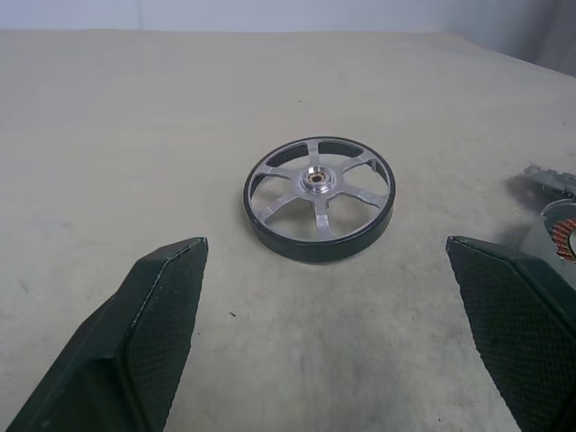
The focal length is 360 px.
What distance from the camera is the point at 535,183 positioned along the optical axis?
0.764 feet

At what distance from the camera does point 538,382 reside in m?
0.07

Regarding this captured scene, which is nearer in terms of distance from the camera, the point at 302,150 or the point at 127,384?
the point at 127,384

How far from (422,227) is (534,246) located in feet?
0.17

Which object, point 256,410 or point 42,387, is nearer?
point 42,387

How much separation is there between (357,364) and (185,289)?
0.07m

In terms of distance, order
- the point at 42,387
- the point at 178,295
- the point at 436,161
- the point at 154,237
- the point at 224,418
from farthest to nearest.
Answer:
the point at 436,161 → the point at 154,237 → the point at 224,418 → the point at 178,295 → the point at 42,387

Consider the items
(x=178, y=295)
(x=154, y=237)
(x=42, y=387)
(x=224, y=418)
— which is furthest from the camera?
(x=154, y=237)

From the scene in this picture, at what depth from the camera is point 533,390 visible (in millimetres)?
67

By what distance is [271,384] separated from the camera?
118 mm

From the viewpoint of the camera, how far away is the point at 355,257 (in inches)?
6.60

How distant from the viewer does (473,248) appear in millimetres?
87

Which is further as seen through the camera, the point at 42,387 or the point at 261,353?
the point at 261,353

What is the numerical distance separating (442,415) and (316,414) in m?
0.04

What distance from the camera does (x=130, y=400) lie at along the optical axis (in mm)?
59

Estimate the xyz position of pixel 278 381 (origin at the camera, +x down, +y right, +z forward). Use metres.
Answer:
(0.055, -0.004, 0.120)

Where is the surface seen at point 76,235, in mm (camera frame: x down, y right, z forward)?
(8, -102, 167)

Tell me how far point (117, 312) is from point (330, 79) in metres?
0.37

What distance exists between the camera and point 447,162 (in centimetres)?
25.0

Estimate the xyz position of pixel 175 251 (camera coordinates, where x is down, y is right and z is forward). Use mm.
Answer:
(8, -27, 82)

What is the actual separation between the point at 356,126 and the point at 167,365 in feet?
0.82

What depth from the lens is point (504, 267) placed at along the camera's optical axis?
0.245 ft

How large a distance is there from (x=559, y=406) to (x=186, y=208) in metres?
0.17
